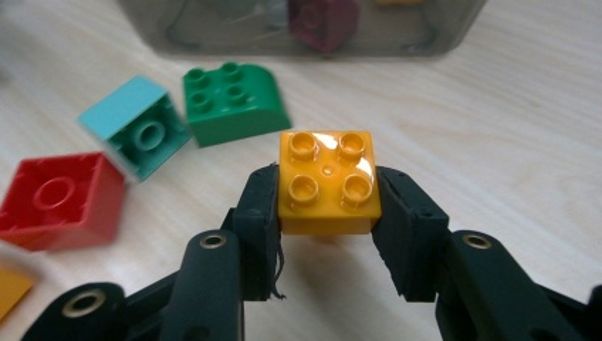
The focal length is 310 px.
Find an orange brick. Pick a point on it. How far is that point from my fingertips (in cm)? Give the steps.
Where the fingertips would meet: at (324, 188), depth ≈ 11.2 cm
Orange brick: at (327, 182), depth ≈ 8.8 cm
Ahead = object depth − fingertip depth = 8.8 − 11.2 = -2.4 cm
Right of the fingertips ≈ -0.1 cm
Down from the fingertips ≈ -0.3 cm
Distance = √(ahead² + right² + down²) = √((-2.4)² + (-0.1)² + (-0.3)²) = 2.4 cm
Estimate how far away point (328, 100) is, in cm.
16.8
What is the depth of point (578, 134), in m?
0.154
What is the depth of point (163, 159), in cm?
14.6
